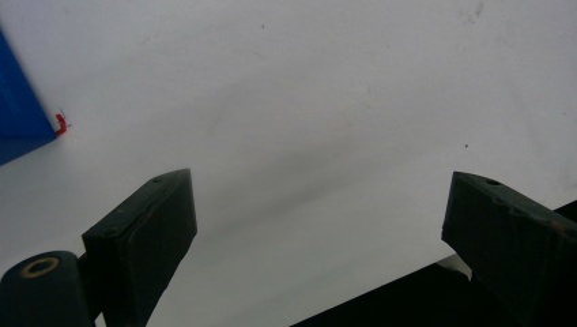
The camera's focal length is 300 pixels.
<question>dist point column 138, row 131 to point column 411, row 275 (cm)?</question>
<answer>16.8</answer>
<question>camera to point column 136, row 97 distance pls
Report lengths in cm.</question>
<answer>14.8</answer>
<question>Can you estimate how far point column 300, row 166 is from point column 221, row 26 (cm)?</question>
<answer>8.1</answer>
<question>depth from camera for point column 221, row 26
Report lengths in cm.</question>
<answer>14.6</answer>
<question>From the camera, how far is point column 138, row 131 (cm)?</question>
<answer>14.9</answer>
<question>Point column 411, row 275 — depth (cm)?</question>
<answer>16.7</answer>
<question>Need depth of point column 463, row 64 from the camera. Report lengths in cm.</question>
<answer>15.5</answer>
